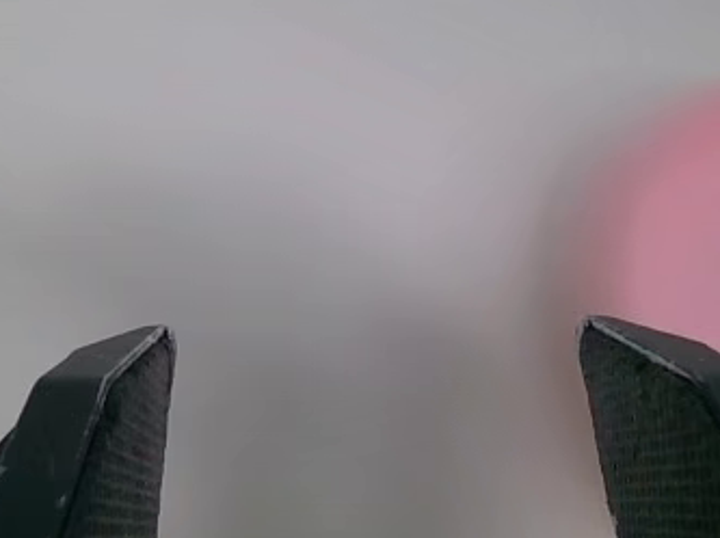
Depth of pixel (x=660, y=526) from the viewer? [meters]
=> about 0.081 m
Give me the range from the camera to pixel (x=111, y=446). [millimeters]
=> about 72 mm
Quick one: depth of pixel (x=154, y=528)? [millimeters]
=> about 87 mm
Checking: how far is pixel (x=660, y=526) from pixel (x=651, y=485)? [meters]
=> about 0.004 m
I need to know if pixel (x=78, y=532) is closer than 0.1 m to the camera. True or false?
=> true
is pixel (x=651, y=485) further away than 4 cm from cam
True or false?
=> true
